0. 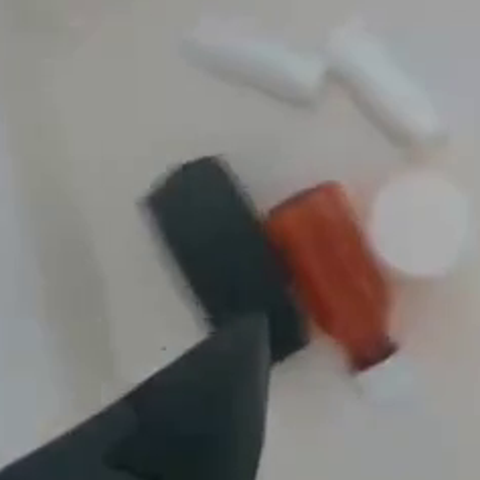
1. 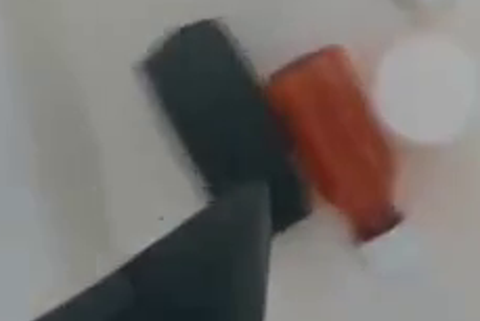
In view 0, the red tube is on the right.
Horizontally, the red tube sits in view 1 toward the right.
